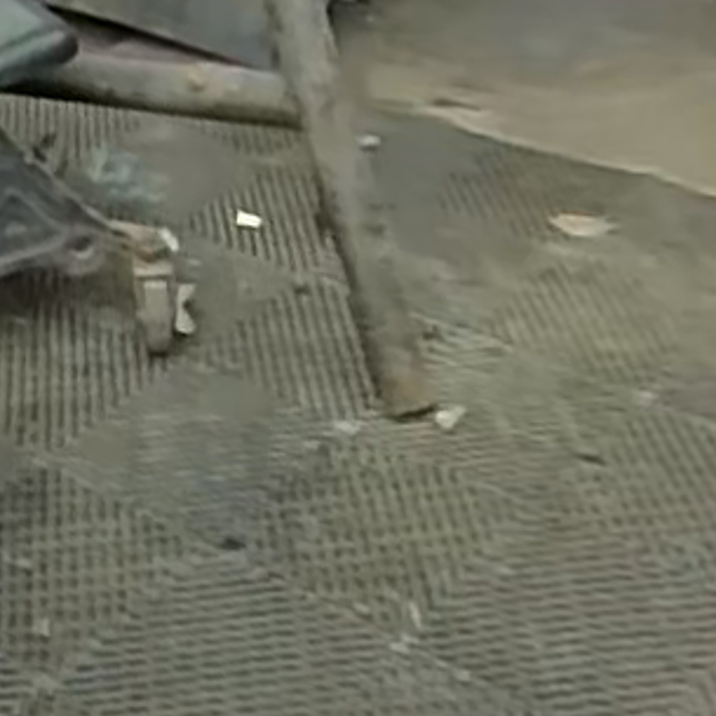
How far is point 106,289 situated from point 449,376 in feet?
1.203

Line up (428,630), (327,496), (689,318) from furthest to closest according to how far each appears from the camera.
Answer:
1. (689,318)
2. (327,496)
3. (428,630)

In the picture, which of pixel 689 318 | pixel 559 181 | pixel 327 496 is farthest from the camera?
pixel 559 181

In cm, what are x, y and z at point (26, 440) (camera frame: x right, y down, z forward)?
(-32.1, 7.9, 142.2)

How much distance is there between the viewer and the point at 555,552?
126.7cm

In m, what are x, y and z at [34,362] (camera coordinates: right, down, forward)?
(-0.332, 0.004, 1.510)

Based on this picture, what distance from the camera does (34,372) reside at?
4.889 ft

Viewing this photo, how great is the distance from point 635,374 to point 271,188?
1.821ft

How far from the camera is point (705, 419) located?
141.9 cm

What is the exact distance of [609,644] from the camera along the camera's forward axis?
46.27 inches

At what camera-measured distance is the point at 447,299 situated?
5.228 ft

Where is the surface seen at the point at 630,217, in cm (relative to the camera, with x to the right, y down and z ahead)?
(29.6, -15.2, 169.6)

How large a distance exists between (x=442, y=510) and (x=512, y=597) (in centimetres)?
11.4

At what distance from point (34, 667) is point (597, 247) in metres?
0.807

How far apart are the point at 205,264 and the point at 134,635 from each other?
21.45 inches

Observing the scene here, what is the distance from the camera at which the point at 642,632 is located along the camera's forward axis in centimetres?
117.9

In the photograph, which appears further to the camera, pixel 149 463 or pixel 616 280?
pixel 616 280

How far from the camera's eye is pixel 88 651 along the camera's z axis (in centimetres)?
117.2

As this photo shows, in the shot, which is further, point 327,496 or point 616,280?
point 616,280

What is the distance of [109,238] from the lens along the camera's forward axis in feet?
4.947

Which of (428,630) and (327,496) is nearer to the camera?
(428,630)

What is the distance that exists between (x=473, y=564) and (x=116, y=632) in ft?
0.992

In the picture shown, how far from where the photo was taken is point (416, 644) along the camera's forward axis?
117.9 cm
